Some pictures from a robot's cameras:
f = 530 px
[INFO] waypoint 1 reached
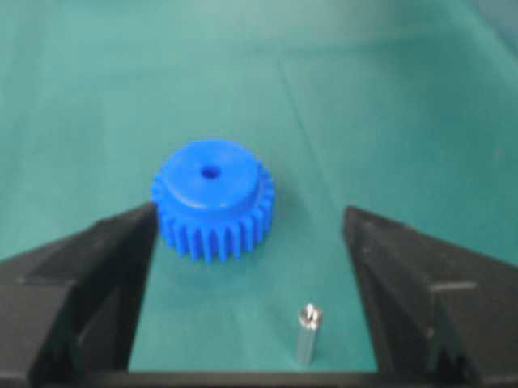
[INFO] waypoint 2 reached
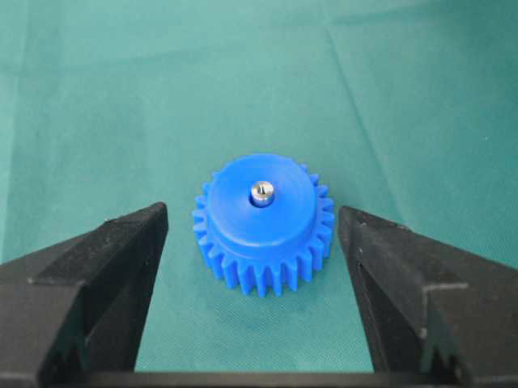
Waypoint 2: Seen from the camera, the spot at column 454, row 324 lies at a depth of 8.6 cm.
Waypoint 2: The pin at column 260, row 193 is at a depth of 27.7 cm.
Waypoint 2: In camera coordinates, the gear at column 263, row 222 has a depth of 27.3 cm.
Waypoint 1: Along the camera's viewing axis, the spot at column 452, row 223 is 35.5 cm out.
